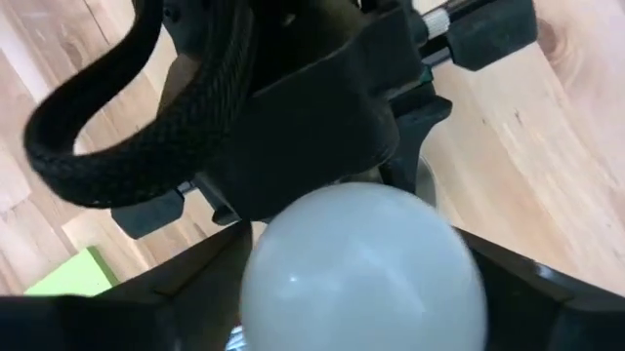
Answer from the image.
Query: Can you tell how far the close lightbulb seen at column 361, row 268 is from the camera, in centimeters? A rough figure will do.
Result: 7 cm
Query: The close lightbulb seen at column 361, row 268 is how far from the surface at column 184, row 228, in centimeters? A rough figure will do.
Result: 19 cm
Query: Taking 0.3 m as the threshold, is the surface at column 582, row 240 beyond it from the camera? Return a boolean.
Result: False
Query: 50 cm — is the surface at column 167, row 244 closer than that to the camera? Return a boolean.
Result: True
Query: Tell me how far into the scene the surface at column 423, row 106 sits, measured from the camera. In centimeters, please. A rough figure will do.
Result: 13 cm
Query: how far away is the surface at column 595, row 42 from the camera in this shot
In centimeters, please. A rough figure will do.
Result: 18 cm
